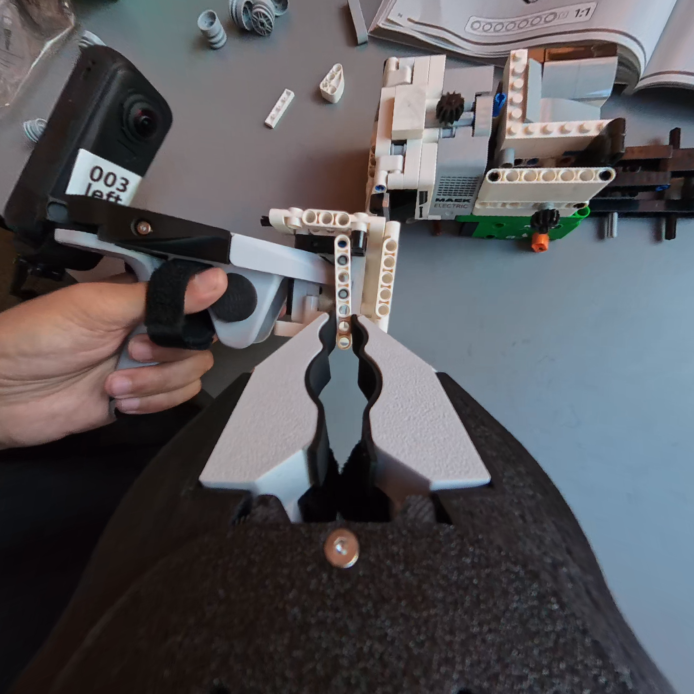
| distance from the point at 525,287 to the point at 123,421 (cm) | 30.6 |
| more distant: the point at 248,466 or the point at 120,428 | point at 120,428 |
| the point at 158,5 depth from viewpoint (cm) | 26.6 |
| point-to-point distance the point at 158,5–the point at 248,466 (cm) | 42.1 |
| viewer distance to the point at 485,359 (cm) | 19.7 |
